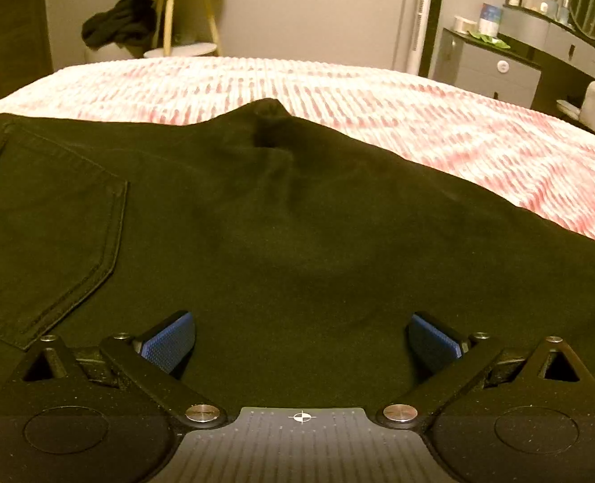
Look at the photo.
Prompt: What distance is the spot at pixel (x=37, y=73) from the camera at in m?
Response: 1.77

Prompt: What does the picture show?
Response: A gripper with two blue-padded fingers is held over a dark garment with a pocket, lying on a pink and white ribbed bedspread in a bedroom.

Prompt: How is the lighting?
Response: The lighting is fairly dim, with a warm yellowish tint.

Prompt: The pink ribbed bedspread @ (x=390, y=109) and the spot at pixel (x=319, y=26): which is further from the camera?
Response: spot at pixel (x=319, y=26)

Prompt: What distance separates the spot at pixel (x=532, y=39) from the pink ribbed bedspread @ (x=390, y=109) in m?
Response: 1.38

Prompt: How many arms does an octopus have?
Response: An octopus has eight arms.

